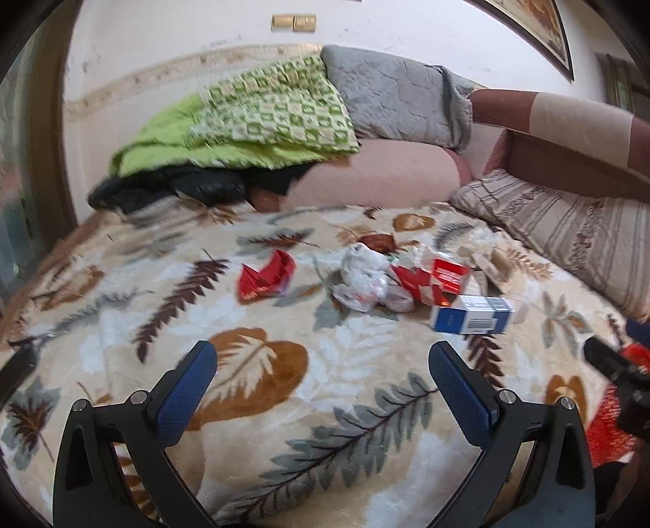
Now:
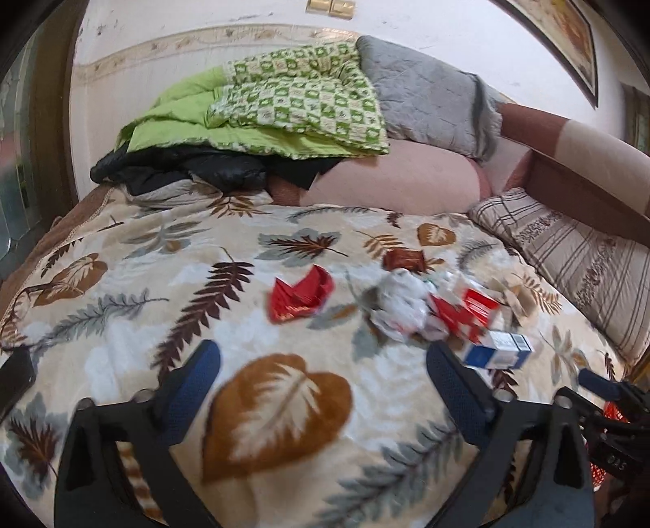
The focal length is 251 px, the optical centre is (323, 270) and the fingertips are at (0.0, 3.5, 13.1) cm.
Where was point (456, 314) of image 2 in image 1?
[415, 279]
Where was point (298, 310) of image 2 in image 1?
[262, 290]
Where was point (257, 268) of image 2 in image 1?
[233, 263]
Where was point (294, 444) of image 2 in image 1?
[244, 400]
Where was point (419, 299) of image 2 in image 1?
[378, 270]
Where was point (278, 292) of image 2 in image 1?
[245, 277]
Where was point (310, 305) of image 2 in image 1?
[273, 284]
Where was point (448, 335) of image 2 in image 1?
[412, 302]
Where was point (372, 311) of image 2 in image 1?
[333, 286]
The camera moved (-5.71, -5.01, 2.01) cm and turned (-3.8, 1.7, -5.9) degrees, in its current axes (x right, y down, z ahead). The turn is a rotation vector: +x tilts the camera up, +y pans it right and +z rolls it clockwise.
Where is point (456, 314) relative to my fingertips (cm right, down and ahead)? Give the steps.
In image 1: (415, 279)
Lens distortion: too large to triangulate
Estimated depth ≈ 27.2 cm
Right of the camera ≈ 16.1 cm
Down from the camera ≈ 5.4 cm
From the fingertips = (right, down, depth) − fingertips = (16.1, 5.4, 27.2) − (0.0, 3.5, 13.1) = (16.1, 1.9, 14.1) cm
If I closed now, would that point be between the fingertips? no
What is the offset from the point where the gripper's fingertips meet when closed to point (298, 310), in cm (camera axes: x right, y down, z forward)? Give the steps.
In image 1: (262, 290)
Lens distortion: small
Corrected for the turn = (262, 290) rotated by (3.8, -1.7, 5.9) degrees = (253, 267)
Disparity in x = 253 − 298 = -45 px
Pixels from centre = 253 − 323 = -70 px
Depth = (focal length × move right − pixels from centre × move ahead) ÷ disparity = (251 × (-5.71) − (-70) × 2.01) ÷ (-45) = (-1433.21 − (-140.7)) ÷ (-45) = -1292.51 ÷ (-45) = 28.7 cm
Right of the camera = (x − centre x) × depth ÷ focal length = (298 − 323) × 28.7 ÷ 251 = -2.9 cm
Down from the camera = (y − centre y) × depth ÷ focal length = (310 − 270) × 28.7 ÷ 251 = 4.6 cm
From the fingertips = (right, down, depth) − fingertips = (-2.9, 4.6, 28.7) − (0.0, 3.5, 13.1) = (-2.9, 1.1, 15.6) cm
If I closed now, would that point be between the fingertips? no
